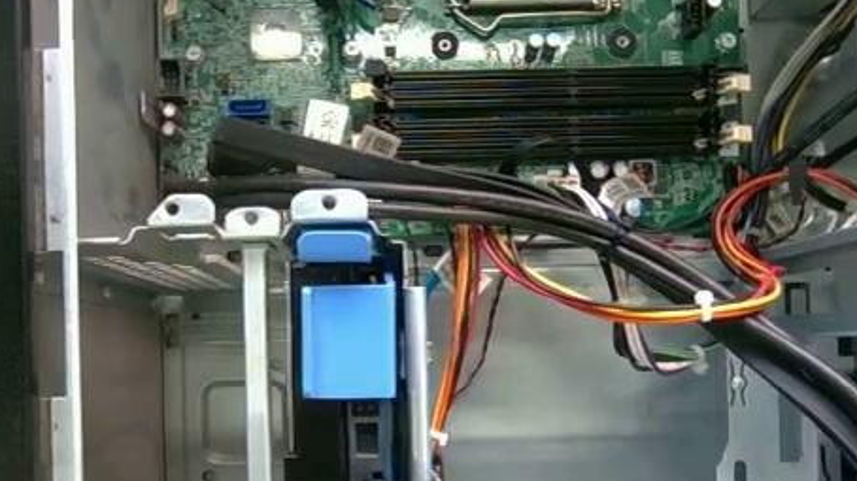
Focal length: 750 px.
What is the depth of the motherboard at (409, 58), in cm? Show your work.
True size ≈ 24.5 cm
Endpoints: (161, 58), (742, 58)
Apparent size = 742 - 161 = 581 px
Depth = focal length · true size / apparent size = 750 · 24.5 / 581 = 31.6 cm
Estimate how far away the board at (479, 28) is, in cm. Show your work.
True size ≈ 24.6 cm
Endpoints: (159, 33), (738, 25)
Apparent size = √((738 - 159)² + (33 - 25)²) = 579 px
Depth = focal length · true size / apparent size = 750 · 24.6 / 579 = 31.9 cm
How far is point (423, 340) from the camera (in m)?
0.184
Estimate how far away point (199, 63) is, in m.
0.313
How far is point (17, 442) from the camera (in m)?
0.155
